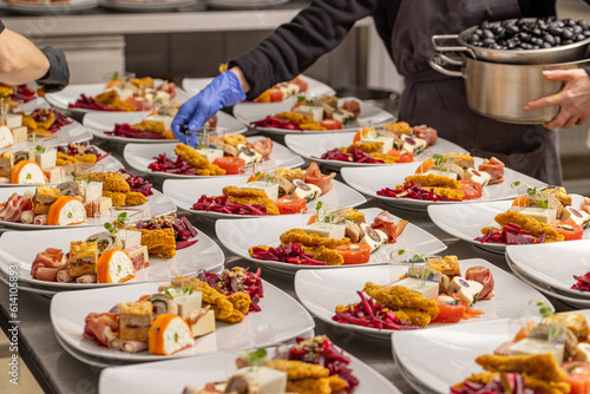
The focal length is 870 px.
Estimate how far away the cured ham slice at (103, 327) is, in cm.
162.0
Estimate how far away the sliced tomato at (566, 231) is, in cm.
221.9
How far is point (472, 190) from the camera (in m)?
2.58
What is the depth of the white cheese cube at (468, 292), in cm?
184.2
